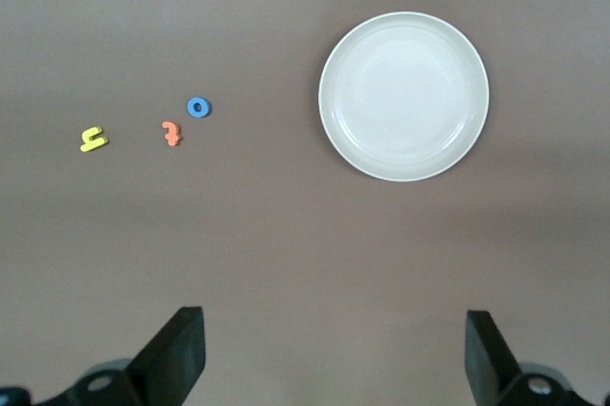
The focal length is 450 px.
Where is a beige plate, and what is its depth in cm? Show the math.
Pixel: (405, 98)
Endpoints: (318, 96), (489, 96)
Size in pixels = 489 - 318 = 171 px
True size ≈ 20.1 cm
Distance = focal length * true size / size in pixels = 450 * 20.1 / 171 = 52.9 cm
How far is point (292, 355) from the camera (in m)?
0.637
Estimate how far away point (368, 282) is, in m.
0.607
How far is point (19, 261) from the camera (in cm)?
60.8
